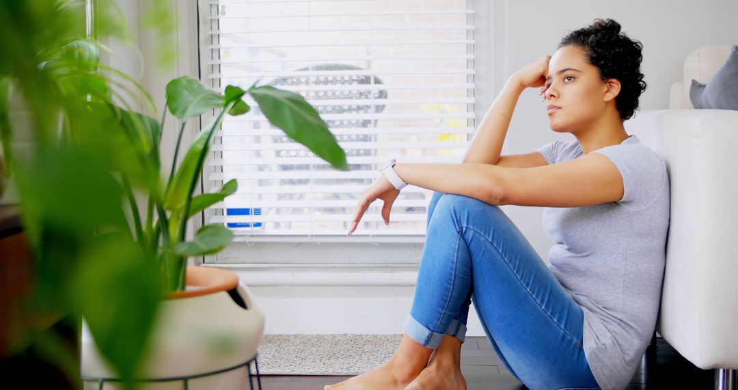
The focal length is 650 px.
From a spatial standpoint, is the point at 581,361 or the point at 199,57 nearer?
the point at 581,361

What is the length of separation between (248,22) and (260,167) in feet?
1.97

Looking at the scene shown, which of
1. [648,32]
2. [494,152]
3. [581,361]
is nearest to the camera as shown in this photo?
[581,361]

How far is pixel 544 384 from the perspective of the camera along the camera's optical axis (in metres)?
1.54

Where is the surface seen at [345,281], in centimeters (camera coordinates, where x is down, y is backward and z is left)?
(35, -263, 9)

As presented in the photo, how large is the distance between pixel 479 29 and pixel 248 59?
0.95m

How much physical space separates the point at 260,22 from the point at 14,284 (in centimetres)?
250

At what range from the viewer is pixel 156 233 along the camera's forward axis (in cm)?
92

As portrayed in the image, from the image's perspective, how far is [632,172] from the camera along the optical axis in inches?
56.3

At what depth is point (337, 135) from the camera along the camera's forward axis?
2.68 m

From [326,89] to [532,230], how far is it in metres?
0.97

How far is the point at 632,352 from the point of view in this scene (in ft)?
4.81

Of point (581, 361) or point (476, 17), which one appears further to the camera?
point (476, 17)

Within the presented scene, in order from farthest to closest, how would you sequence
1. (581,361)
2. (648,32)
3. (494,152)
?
1. (648,32)
2. (494,152)
3. (581,361)

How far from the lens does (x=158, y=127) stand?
40.6 inches

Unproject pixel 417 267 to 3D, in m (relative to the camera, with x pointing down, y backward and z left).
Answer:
(0.30, -2.71, -0.20)

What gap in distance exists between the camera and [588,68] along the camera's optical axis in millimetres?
1584

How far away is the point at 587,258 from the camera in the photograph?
61.1 inches

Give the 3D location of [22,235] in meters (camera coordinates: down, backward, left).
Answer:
(0.02, -0.30, 0.16)

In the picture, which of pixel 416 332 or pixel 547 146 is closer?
pixel 416 332

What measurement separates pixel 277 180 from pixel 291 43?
0.57m

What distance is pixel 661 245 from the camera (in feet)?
4.82

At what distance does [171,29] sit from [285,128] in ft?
1.21
